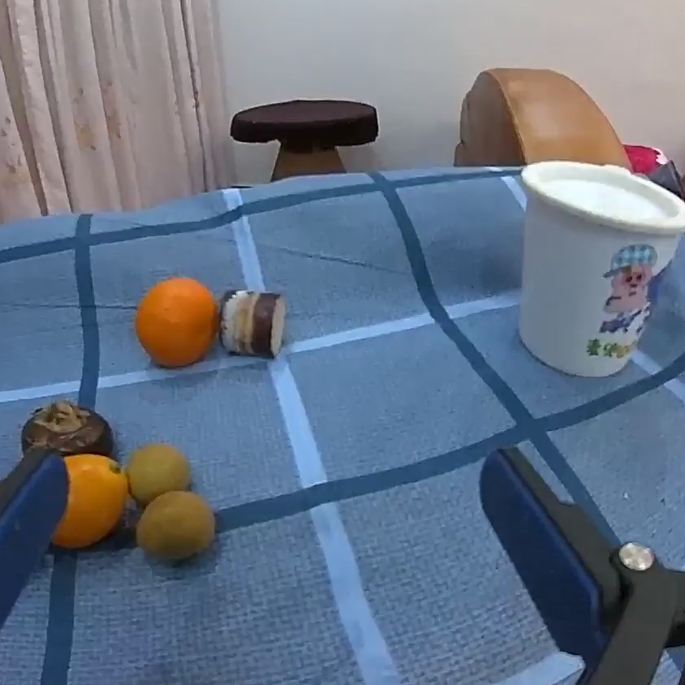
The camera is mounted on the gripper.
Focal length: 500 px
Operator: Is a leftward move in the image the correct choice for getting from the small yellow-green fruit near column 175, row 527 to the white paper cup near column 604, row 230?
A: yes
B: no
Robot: B
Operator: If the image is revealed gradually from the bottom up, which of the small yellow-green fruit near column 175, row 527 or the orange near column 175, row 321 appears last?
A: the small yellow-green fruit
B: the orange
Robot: B
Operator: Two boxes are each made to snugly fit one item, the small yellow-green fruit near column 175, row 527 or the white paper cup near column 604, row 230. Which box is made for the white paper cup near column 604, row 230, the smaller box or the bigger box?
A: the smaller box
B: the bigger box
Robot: B
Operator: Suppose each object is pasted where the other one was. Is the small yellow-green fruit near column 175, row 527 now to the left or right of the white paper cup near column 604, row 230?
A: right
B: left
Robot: A
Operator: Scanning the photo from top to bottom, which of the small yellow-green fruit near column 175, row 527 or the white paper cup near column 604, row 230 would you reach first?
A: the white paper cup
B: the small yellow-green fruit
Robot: A
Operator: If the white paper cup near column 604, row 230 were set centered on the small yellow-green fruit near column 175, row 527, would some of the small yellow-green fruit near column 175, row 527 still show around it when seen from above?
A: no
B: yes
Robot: A
